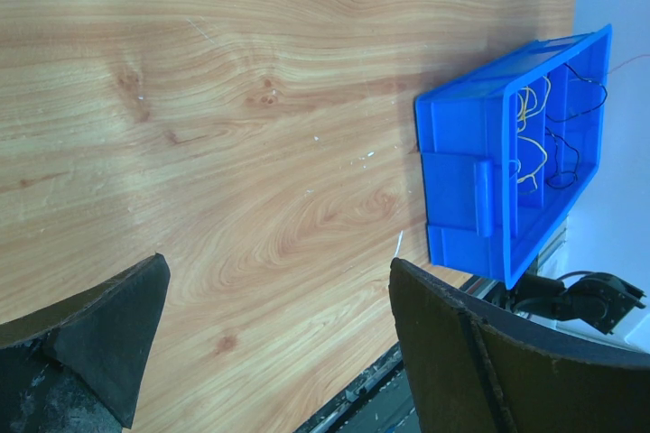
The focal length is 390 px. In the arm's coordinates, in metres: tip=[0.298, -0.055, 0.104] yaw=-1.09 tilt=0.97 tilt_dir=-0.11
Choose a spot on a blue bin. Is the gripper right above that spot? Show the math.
Blue bin: at (496, 214)
Where the gripper would land: (167, 230)
Offset right in the image ≈ 0.285 m
Offset up in the image ≈ -0.003 m
Image right, in the arm's axes = (cos(yaw), sin(yaw)) = (cos(-1.09), sin(-1.09)) = (0.462, -0.887)
Image up, in the arm's axes = (-sin(yaw), cos(yaw)) = (0.887, 0.462)
Move = offset right × image right + offset up × image up = 0.285 × (0.462, -0.887) + (-0.003) × (0.887, 0.462) = (0.129, -0.254) m
Goal = tip + move = (0.298, -0.055) + (0.129, -0.254) = (0.427, -0.309) m
Length of the move = √(0.129² + (-0.254)²) = 0.285 m
Lined up (within 0.02 m)? 0.285 ≥ 0.02, so no
